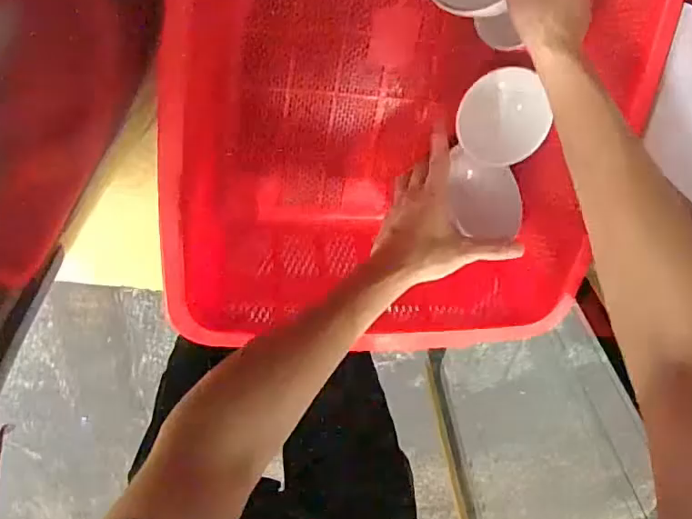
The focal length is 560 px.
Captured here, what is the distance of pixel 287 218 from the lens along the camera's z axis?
2.042ft

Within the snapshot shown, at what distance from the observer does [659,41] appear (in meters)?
0.411

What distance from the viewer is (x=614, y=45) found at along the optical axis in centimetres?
44.0

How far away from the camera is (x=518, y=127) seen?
59.0 cm

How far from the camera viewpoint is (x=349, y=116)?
1.901 feet

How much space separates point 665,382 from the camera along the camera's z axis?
28.8 centimetres

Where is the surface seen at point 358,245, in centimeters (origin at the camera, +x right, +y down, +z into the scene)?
(1.4, -1.7, 64.1)

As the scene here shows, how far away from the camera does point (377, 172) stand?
61.9 cm

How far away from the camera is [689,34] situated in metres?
0.398

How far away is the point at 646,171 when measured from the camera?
0.321 metres
